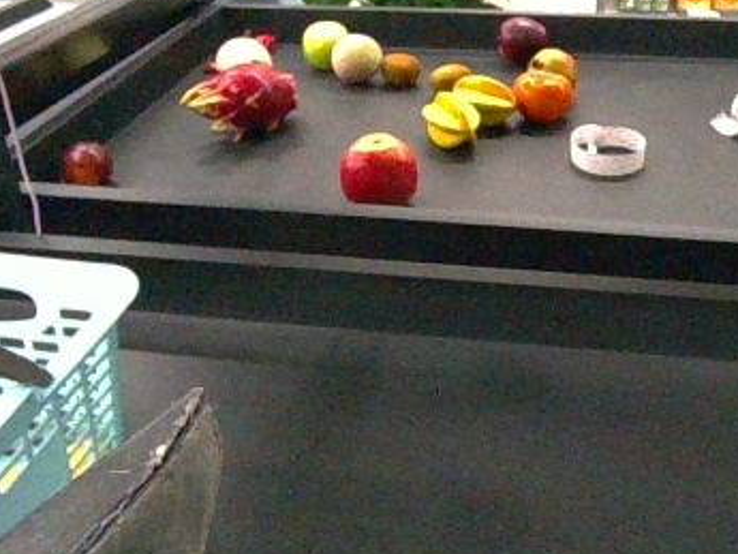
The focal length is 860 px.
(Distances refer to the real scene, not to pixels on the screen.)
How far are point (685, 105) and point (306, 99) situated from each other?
58.1 centimetres

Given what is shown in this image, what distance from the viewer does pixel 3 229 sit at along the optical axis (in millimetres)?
954

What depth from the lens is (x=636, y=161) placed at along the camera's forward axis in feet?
3.488

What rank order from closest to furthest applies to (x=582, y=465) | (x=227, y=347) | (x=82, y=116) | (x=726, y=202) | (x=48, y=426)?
(x=48, y=426) < (x=582, y=465) < (x=227, y=347) < (x=726, y=202) < (x=82, y=116)

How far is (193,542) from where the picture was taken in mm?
98

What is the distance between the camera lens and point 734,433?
26.85 inches

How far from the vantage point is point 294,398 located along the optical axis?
77.4cm

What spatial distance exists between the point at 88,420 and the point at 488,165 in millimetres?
659

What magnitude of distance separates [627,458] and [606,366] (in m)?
0.115

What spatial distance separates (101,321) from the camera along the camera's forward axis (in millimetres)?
574

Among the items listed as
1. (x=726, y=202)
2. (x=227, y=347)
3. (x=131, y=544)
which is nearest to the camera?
(x=131, y=544)

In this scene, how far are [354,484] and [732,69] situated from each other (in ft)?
3.350

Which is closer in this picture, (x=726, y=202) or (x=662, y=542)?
(x=662, y=542)

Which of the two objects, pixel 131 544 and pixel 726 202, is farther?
pixel 726 202

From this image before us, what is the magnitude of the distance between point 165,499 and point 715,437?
67.5 centimetres

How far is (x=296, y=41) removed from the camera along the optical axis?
60.83 inches

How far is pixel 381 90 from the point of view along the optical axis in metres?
1.343

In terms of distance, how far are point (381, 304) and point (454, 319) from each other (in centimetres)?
7.1

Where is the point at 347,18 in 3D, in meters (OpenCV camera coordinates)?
(-0.037, -0.463, 1.510)

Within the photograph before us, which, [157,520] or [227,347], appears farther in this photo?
[227,347]

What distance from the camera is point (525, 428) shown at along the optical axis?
71.4 centimetres

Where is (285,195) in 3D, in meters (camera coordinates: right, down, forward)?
(-0.101, -0.102, 1.074)

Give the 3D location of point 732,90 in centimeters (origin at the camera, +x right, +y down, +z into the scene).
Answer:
(56.5, -28.9, 125.4)
